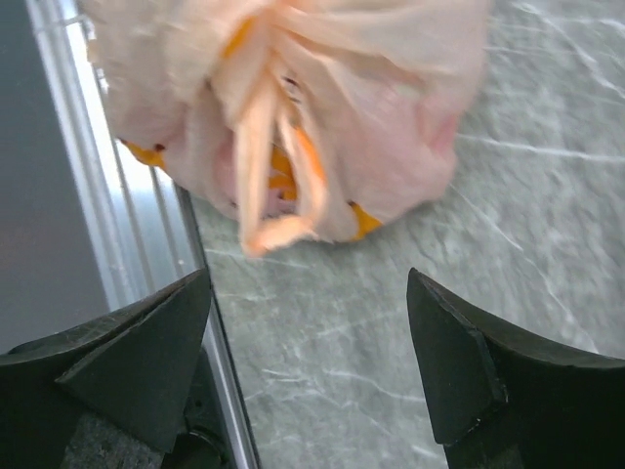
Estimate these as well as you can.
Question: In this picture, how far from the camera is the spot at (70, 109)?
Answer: 337 mm.

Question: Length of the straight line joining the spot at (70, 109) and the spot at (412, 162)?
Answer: 306 mm

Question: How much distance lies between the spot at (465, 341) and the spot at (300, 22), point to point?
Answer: Roughly 142 mm in a straight line.

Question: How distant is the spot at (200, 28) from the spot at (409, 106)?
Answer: Somewhere around 105 mm.

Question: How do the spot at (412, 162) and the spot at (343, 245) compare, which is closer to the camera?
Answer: It's the spot at (412, 162).

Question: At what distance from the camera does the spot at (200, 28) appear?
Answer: Roughly 156 mm from the viewpoint.

